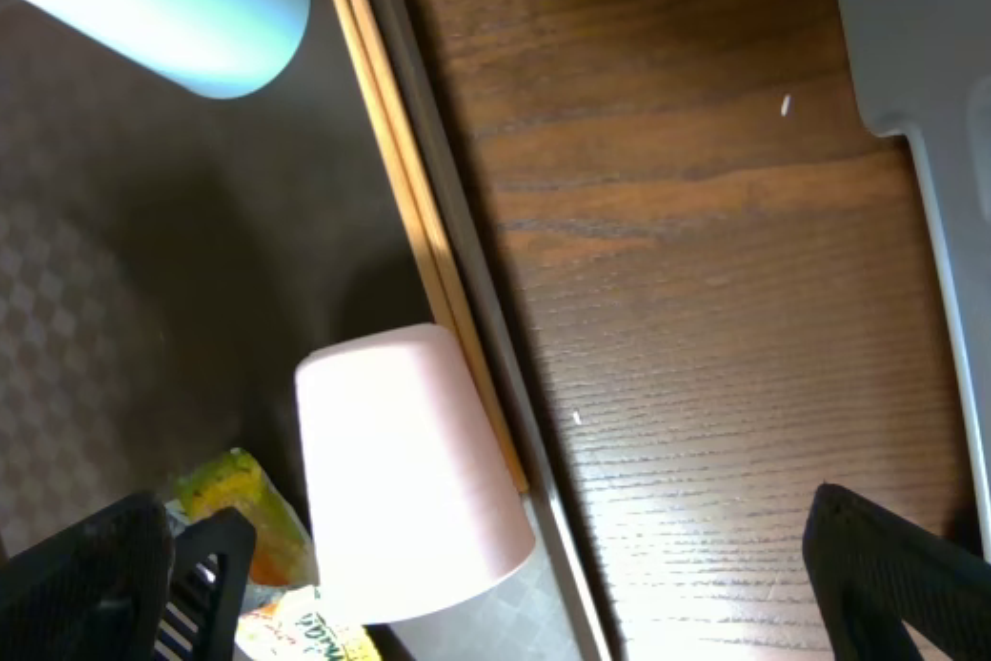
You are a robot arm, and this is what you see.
Along the line the hand is pointing, how far ahead of the fingertips does the white cup seen at [403, 473] lie?
Answer: 83 mm
How far does the white cup seen at [403, 473] sit to either side of the jaws?
Answer: 28 mm to the left
